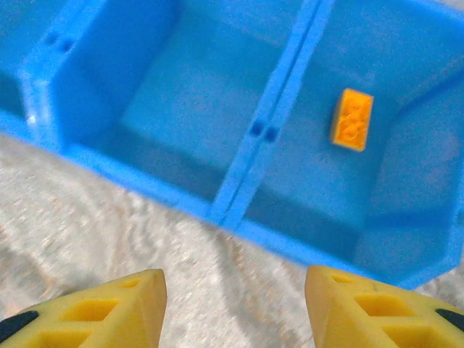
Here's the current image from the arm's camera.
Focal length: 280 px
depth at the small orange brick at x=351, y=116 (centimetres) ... 30.0
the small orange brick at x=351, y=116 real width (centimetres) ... 3.6
